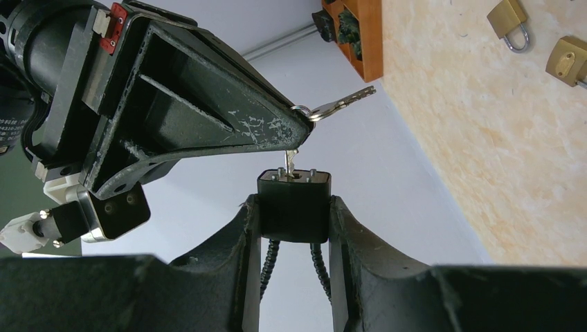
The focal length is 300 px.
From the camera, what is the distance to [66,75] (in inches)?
5.13

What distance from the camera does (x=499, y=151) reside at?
1.430 ft

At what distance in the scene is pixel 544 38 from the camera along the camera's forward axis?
0.966ft

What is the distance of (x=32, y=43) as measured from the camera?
14.3 cm

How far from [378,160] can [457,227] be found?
234mm

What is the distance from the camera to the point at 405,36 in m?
0.560

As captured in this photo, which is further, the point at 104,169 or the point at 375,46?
the point at 375,46

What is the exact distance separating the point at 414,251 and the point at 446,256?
0.229 ft

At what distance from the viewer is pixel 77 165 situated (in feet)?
0.509

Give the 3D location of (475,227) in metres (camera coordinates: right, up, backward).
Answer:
(0.365, -0.127, -0.613)

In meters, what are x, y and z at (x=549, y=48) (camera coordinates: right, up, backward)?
(0.250, 0.117, -0.294)

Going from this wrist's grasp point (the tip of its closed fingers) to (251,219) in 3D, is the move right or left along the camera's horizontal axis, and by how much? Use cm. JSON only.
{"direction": "left", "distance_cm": 1.7}

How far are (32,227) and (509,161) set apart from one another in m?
0.527

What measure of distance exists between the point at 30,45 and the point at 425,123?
24.97 inches

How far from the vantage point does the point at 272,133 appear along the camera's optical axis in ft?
0.433

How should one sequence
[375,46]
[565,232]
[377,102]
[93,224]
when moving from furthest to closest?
[377,102] → [375,46] → [565,232] → [93,224]

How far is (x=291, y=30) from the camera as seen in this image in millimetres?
910

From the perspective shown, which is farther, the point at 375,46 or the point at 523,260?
the point at 375,46

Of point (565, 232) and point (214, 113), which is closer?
point (214, 113)

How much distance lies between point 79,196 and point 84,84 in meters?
0.083

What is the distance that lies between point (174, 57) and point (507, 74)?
1.271 ft

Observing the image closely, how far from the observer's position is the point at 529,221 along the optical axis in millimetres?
436

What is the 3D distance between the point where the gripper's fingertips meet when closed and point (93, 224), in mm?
135

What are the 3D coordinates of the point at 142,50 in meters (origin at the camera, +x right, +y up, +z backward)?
(-0.066, 0.049, -0.125)

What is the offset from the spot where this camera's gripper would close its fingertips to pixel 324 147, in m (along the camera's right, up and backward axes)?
(0.070, 0.067, -0.638)

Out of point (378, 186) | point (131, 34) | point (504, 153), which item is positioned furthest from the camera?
point (378, 186)

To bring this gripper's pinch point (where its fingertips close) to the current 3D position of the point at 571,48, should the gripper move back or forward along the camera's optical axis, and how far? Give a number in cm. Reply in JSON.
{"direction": "forward", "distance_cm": 11.4}
